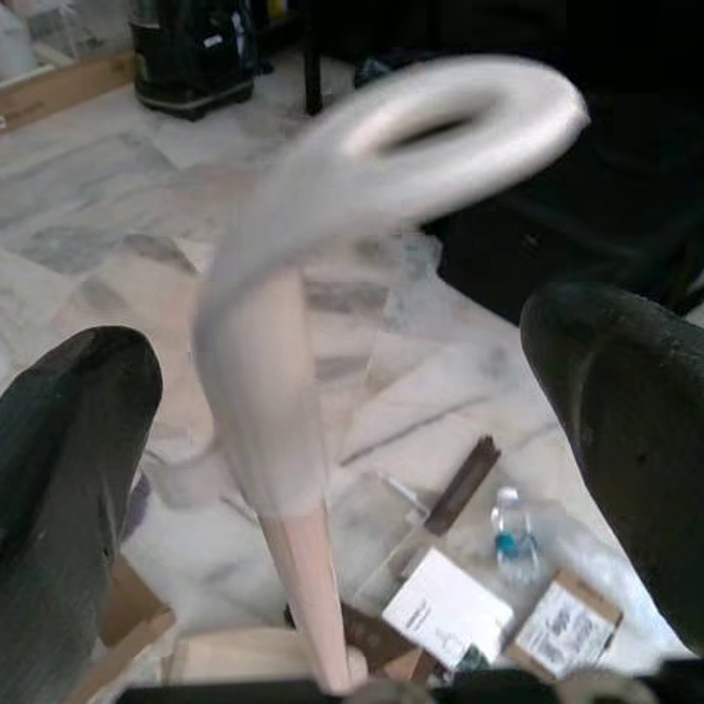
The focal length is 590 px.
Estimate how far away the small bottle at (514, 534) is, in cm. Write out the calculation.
Real span ≈ 12.4 cm
Opposite edges: (508, 488), (521, 582)
Span in the image = √((521 - 508)² + (582 - 488)²) = 95 px
Depth = focal length · real span / span in the image = 590 · 12.4 / 95 = 77.0 cm
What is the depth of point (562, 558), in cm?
72.9
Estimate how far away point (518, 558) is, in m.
0.742
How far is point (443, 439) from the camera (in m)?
0.895
